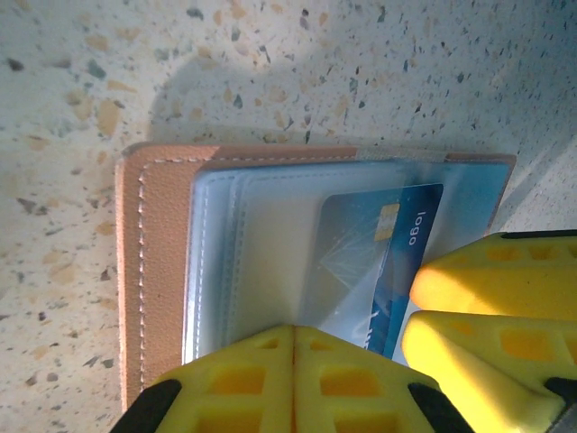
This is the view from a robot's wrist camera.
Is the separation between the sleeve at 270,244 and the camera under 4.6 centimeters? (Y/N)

N

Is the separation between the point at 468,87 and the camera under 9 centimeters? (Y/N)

N

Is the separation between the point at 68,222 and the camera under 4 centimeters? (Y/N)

N

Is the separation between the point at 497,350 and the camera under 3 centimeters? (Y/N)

N

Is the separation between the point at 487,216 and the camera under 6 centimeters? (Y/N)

N

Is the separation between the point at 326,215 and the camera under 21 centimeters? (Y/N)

Y

